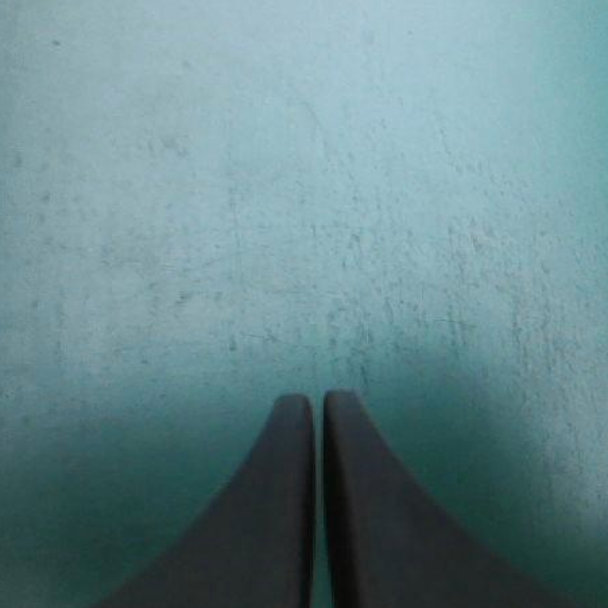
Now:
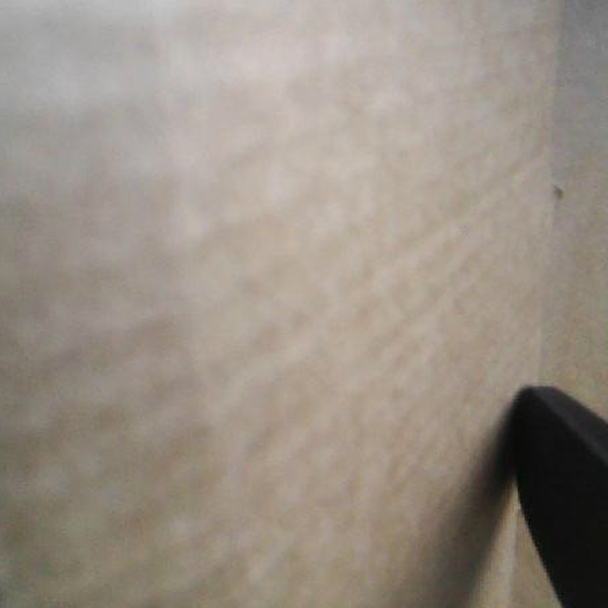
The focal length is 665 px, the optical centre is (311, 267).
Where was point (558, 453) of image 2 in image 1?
on the gripper
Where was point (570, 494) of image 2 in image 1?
on the gripper
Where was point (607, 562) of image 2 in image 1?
on the gripper
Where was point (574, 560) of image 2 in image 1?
on the gripper
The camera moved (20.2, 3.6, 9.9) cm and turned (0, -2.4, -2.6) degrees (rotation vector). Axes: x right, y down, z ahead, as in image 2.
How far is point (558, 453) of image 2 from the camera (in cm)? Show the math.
In image 1: it moves with the camera, so can't triangulate
Depth by eye ≈ 10.1 cm
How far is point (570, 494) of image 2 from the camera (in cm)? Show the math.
In image 1: it moves with the camera, so can't triangulate
Depth by eye ≈ 9.8 cm
